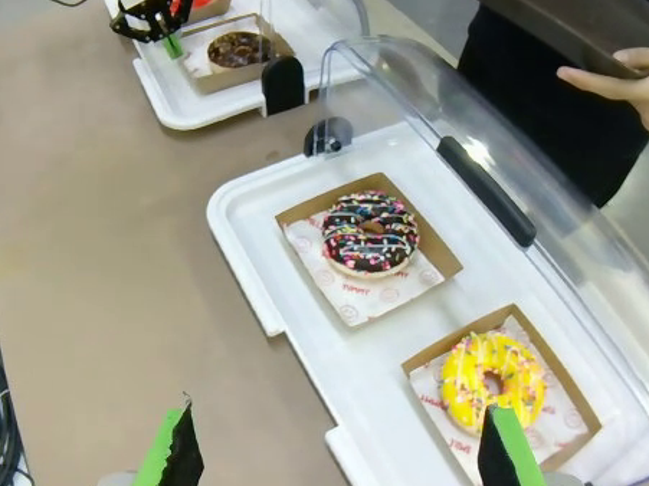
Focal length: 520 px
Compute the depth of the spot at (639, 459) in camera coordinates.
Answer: Its depth is about 0.377 m.
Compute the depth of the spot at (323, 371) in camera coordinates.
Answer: Its depth is about 0.441 m.
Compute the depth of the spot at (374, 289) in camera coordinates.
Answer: Its depth is about 0.488 m.
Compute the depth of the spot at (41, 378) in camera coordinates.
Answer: Its depth is about 0.434 m.
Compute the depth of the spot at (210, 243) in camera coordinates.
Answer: Its depth is about 0.527 m.
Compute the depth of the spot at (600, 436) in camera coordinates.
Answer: Its depth is about 0.398 m.
